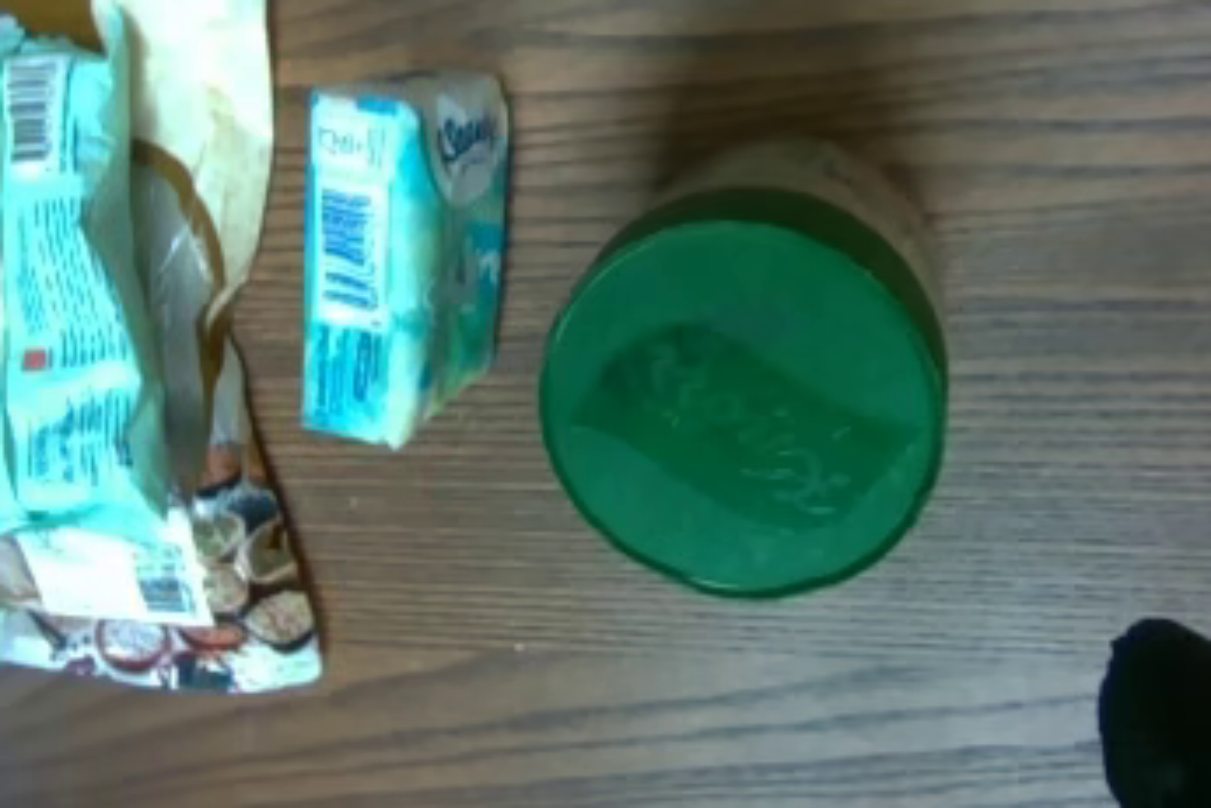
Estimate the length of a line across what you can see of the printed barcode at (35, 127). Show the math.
Physical size ~ 2.7 cm
Edges: (35, 57), (35, 169)
Size in the image = 169 - 57 = 112 px
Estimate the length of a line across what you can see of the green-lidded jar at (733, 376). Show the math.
Physical size ~ 6.5 cm
Edges: (543, 417), (941, 333)
Size in the image = sqrt((941 - 543)**2 + (417 - 333)**2) = 407 px
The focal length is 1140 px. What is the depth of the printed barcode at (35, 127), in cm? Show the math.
Distance from the camera = focal length * physical size / size in the image = 1140 * 2.7 / 112 = 27.5 cm
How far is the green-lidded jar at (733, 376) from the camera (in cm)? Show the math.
Distance from the camera = focal length * physical size / size in the image = 1140 * 6.5 / 407 = 18.2 cm
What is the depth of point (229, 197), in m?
0.285
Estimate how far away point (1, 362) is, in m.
0.266
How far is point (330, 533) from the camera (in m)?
0.313
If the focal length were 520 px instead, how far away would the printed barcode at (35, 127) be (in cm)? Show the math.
Distance from the camera = focal length * physical size / size in the image = 520 * 2.7 / 112 = 12.5 cm
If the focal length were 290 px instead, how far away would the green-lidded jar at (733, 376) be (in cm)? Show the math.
Distance from the camera = focal length * physical size / size in the image = 290 * 6.5 / 407 = 4.6 cm
